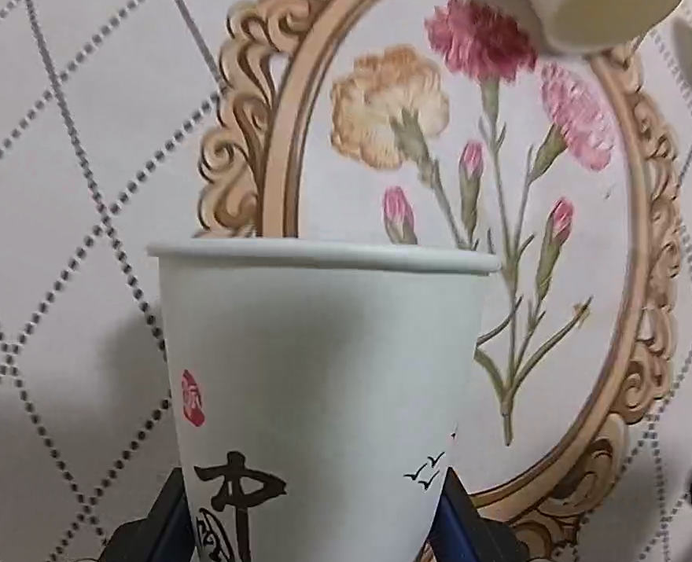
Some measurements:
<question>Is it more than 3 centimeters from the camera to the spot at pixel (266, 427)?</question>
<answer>yes</answer>
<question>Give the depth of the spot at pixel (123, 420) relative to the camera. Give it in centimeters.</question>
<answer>14.5 centimeters</answer>
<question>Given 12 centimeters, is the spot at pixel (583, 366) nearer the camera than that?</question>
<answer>no</answer>
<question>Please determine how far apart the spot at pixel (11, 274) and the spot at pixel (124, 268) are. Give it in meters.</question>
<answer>0.045 meters</answer>
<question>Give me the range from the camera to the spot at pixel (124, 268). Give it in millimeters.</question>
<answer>148 millimeters</answer>
